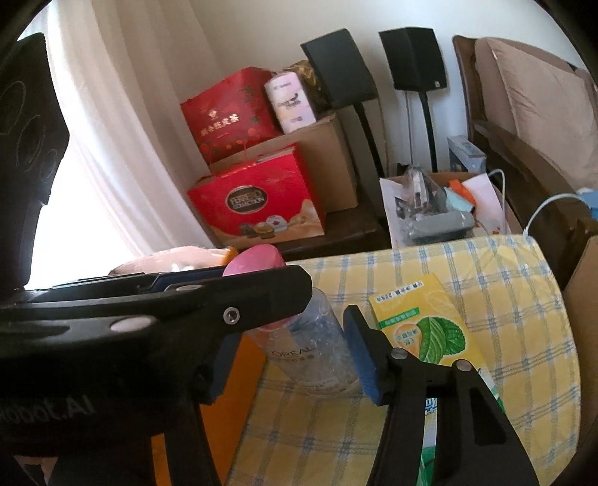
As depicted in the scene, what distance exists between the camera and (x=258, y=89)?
47.8 centimetres

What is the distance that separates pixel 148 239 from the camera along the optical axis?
0.437m

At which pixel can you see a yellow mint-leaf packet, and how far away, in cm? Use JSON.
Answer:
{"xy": [426, 325], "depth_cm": 12.4}

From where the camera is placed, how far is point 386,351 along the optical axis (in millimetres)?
75

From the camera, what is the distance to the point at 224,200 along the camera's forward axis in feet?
1.898

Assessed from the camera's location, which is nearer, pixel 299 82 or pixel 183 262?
pixel 183 262

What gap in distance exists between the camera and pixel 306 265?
27.5 cm

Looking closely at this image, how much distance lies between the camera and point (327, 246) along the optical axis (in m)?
0.584

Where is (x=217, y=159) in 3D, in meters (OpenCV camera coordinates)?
(-0.214, -0.248, 0.591)

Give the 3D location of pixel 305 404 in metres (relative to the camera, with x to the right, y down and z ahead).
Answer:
(0.010, 0.124, 0.152)

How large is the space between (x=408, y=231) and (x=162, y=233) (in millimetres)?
539

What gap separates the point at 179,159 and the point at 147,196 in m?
0.194

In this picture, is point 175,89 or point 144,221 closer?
point 144,221

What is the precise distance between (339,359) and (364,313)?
0.331 ft

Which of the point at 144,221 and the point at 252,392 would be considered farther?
the point at 144,221

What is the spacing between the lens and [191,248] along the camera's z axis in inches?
8.74

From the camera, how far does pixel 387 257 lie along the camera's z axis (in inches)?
9.26

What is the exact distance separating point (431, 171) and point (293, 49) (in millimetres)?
728
